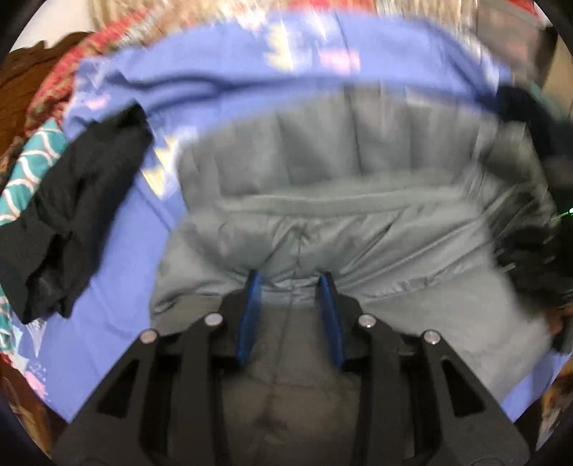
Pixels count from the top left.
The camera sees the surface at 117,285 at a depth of 7.4 in.
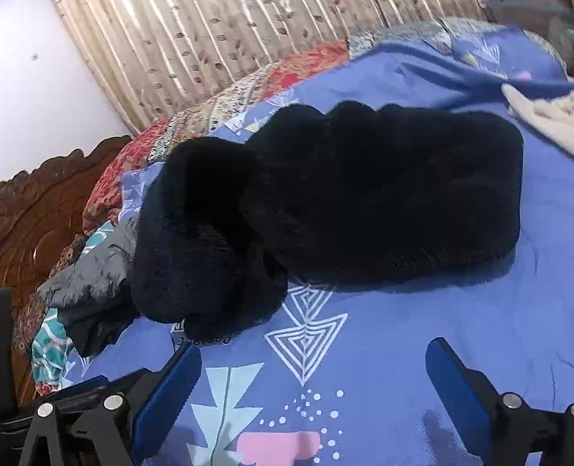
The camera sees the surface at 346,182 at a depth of 11.4 in.
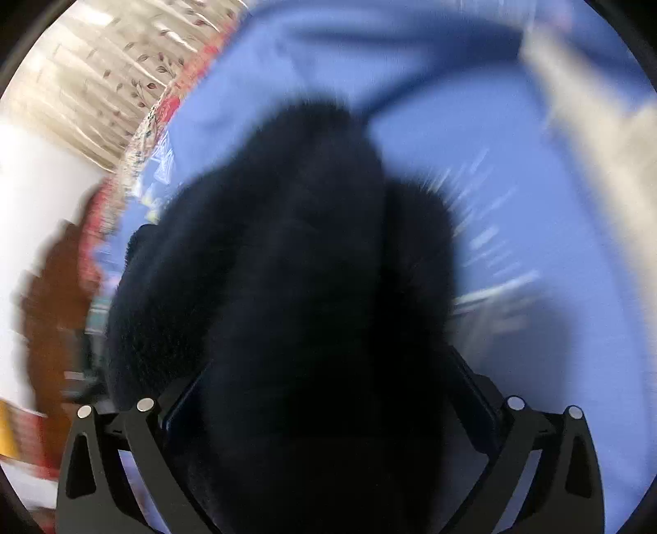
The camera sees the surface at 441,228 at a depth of 5.1 in.
